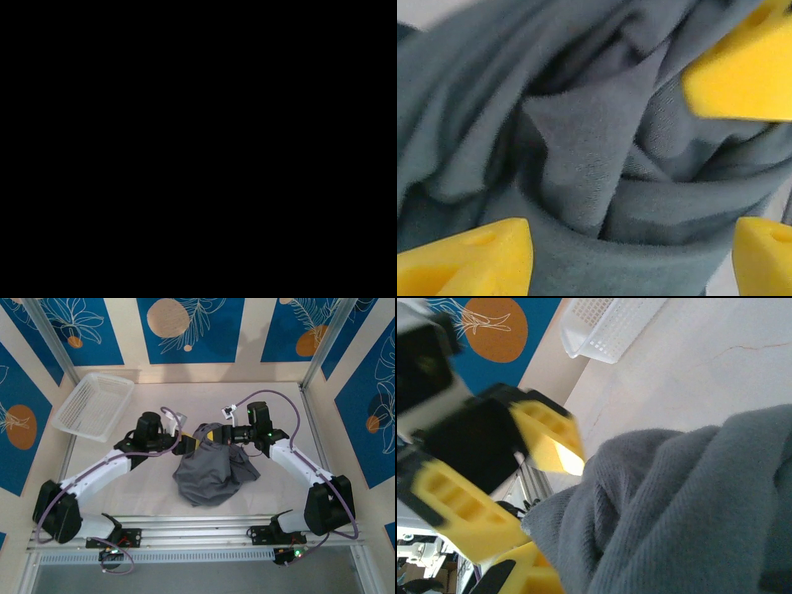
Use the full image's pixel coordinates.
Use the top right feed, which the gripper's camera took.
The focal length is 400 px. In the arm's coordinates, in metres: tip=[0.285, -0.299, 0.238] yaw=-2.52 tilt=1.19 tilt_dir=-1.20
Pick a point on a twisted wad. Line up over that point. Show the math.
Twisted wad: at (606, 151)
Going straight down, the gripper lands at: (560, 279)
Offset right in the picture ≈ -0.004 m
Offset up in the picture ≈ 0.027 m
Picture right, in the arm's axes = (cos(yaw), sin(yaw)) = (cos(-2.52), sin(-2.52)) = (-0.813, -0.582)
Picture up, in the arm's axes = (-sin(yaw), cos(yaw)) = (0.582, -0.813)
Move = offset right × picture right + offset up × picture up = -0.004 × (-0.813, -0.582) + 0.027 × (0.582, -0.813) = (0.019, -0.020) m
Goal = tip + move = (0.285, -0.299) + (0.019, -0.020) = (0.304, -0.319) m
Length of the move = √(0.019² + (-0.020)²) = 0.028 m
Lined up before the move (within 0.02 m)? 0.028 ≥ 0.02, so no
